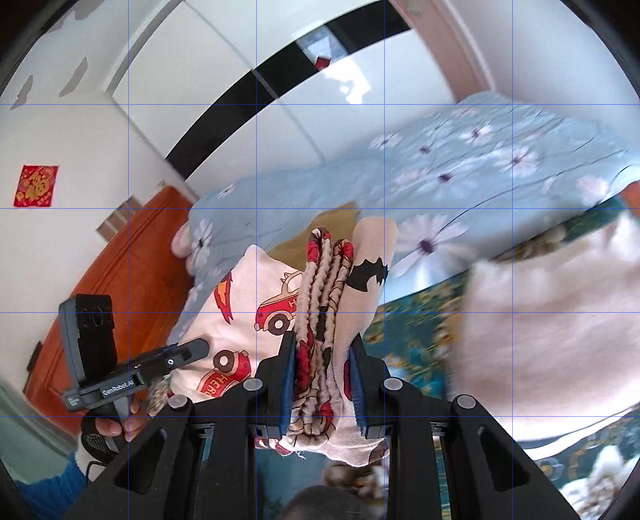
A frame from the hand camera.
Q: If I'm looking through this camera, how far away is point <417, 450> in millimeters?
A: Approximately 51 millimetres.
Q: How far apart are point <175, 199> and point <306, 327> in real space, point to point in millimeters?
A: Approximately 1873 millimetres.
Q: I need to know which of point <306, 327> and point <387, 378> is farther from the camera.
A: Point <306, 327>.
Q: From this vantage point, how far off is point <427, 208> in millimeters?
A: Approximately 546 millimetres.
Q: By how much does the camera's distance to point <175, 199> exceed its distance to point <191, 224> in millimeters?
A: Approximately 358 millimetres.
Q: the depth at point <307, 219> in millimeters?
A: Approximately 975 millimetres.
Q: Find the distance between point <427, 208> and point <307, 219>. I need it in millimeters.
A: Approximately 534 millimetres.
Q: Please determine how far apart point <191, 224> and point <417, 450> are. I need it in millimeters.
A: Approximately 1386 millimetres.
